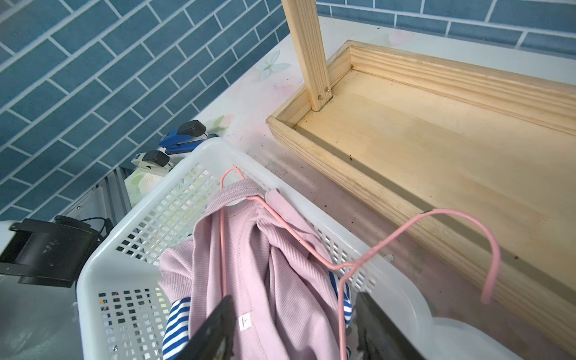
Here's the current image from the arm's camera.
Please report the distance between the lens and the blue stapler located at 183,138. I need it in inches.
18.5 in.

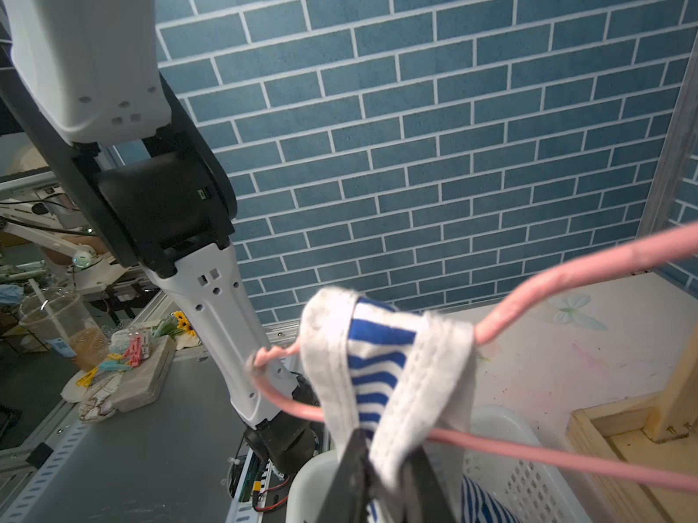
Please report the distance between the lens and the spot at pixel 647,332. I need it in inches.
18.5 in.

